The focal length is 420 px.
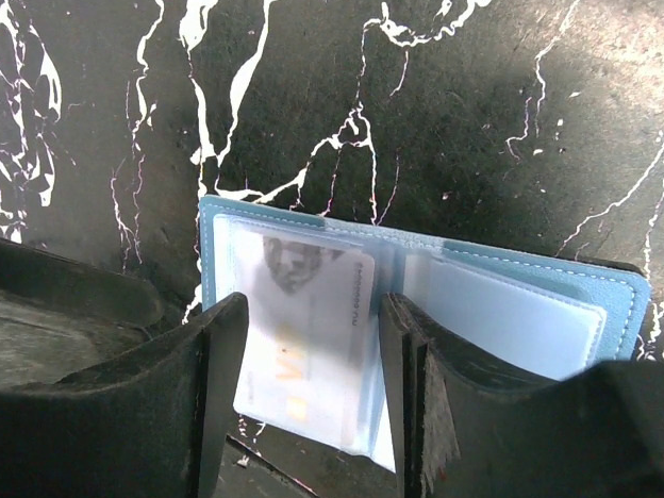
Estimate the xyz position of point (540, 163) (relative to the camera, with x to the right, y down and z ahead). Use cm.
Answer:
(6.0, -2.5, 11.9)

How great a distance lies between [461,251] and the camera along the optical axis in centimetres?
13.5

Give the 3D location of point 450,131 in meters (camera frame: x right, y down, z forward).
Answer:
(0.036, -0.036, 0.127)

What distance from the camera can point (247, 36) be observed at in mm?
144

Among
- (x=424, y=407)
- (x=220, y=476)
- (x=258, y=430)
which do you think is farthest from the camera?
(x=220, y=476)

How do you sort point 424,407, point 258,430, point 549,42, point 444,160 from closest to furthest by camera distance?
point 424,407
point 549,42
point 444,160
point 258,430

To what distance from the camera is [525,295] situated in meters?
0.128

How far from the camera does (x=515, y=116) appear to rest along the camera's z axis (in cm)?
11.8

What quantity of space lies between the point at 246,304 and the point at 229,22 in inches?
3.86

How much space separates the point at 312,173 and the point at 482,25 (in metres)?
0.070

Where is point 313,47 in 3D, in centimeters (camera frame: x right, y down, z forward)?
(-0.6, -6.6, 13.6)

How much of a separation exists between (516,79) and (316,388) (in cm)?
13.1

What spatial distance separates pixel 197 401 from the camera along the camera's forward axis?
89 millimetres

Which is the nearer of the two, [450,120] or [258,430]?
[450,120]

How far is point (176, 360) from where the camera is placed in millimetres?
84

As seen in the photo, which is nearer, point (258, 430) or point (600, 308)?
point (600, 308)

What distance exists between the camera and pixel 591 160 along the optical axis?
11.4 cm

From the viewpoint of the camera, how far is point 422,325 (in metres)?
0.107

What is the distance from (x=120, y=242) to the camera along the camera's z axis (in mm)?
206

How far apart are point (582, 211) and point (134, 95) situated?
0.171m

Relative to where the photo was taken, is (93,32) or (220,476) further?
(220,476)

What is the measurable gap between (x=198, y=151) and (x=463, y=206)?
0.345 ft

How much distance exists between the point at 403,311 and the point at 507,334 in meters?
0.039
